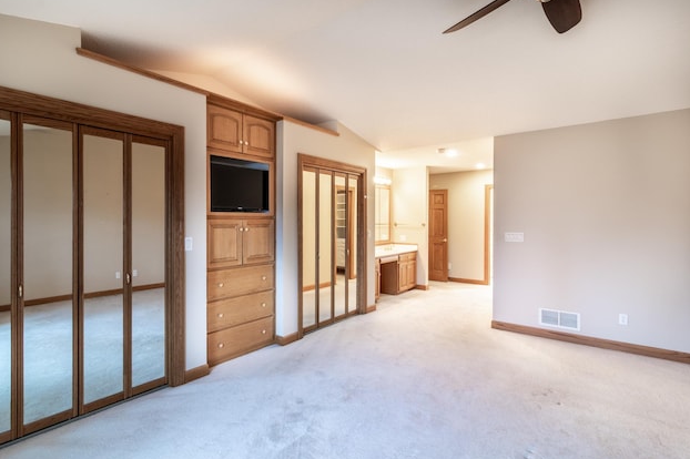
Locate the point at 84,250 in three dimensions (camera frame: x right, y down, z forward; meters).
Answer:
(-1.83, 0.15, 2.44)

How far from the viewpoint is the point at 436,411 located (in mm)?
2503

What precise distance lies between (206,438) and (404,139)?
4.10 metres

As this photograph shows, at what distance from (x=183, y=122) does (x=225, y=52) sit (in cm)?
82

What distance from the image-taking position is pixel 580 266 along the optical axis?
3.92 meters

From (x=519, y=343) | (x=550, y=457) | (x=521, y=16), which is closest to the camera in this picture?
(x=550, y=457)

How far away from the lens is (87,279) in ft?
8.07

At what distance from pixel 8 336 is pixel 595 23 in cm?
450

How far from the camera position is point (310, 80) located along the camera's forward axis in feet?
12.2

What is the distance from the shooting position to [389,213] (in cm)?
745

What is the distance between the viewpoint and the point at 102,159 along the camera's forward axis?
2.51 m

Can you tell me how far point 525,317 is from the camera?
427cm

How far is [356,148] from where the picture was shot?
4.88 metres

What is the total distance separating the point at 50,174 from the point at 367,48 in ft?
8.59

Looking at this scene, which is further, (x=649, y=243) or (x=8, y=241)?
(x=649, y=243)

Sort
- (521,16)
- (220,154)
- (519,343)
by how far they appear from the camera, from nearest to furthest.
(521,16), (220,154), (519,343)

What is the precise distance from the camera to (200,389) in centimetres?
282

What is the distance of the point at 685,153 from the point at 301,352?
171 inches

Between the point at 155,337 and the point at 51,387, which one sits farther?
the point at 155,337

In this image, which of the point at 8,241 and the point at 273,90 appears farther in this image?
the point at 273,90

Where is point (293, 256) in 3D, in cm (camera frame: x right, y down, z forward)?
(-59, 31, 394)

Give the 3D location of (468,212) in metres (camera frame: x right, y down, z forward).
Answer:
(2.72, -0.38, 7.59)

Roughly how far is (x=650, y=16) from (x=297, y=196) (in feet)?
10.9
